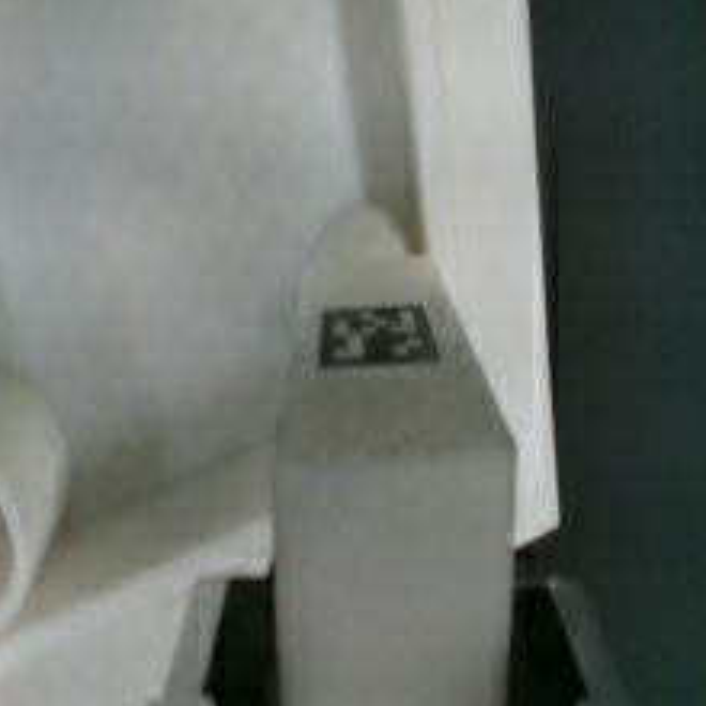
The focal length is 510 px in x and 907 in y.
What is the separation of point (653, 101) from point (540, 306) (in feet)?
0.182

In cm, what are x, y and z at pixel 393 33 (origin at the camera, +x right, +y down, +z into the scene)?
(1.1, -5.1, 14.2)

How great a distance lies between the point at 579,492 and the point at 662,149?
0.069 metres

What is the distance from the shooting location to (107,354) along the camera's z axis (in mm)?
160

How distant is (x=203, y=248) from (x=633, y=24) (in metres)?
0.131

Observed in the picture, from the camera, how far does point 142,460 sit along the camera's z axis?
0.168 metres

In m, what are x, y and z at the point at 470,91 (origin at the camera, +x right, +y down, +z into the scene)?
(0.028, -0.035, 0.121)

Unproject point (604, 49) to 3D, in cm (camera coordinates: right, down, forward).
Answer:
(7.3, -4.9, 14.6)

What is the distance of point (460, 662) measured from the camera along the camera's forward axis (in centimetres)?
6.9

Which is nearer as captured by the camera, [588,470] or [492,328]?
[492,328]

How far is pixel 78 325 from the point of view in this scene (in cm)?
15.7

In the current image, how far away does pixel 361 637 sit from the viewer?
0.221 ft

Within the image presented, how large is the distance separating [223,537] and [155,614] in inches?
1.01

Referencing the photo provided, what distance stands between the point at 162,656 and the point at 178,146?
8.5 centimetres

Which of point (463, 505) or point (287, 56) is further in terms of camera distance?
point (287, 56)

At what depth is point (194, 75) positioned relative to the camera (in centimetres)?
14.3

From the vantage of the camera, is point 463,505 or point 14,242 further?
point 14,242

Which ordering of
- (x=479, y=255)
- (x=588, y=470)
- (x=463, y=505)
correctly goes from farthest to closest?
(x=588, y=470)
(x=479, y=255)
(x=463, y=505)

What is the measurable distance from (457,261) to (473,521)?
70 millimetres

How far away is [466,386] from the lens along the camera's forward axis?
74 mm

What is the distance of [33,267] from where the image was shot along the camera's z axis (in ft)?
0.502

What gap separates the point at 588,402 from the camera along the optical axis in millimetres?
171

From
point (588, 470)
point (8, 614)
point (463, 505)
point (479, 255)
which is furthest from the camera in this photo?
point (588, 470)
